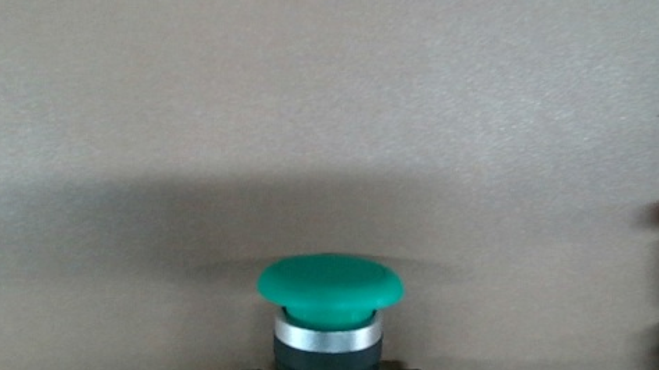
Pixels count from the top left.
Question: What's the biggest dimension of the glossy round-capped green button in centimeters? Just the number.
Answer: 3.6

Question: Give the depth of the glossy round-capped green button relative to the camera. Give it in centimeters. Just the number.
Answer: 13.4

